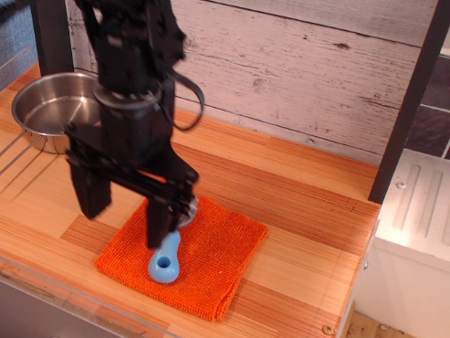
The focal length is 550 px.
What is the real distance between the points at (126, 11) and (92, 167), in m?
0.129
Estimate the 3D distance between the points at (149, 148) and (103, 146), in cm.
2.9
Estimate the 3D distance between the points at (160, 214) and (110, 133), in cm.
5.9
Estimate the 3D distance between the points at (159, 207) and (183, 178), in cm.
2.7
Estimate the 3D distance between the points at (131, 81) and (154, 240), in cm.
11.3
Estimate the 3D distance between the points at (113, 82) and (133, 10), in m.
0.057
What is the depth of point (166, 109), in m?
0.351
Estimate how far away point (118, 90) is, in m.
0.319
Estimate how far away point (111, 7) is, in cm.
27.9
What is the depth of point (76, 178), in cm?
38.2
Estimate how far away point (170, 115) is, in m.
0.359
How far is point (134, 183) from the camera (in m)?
0.365
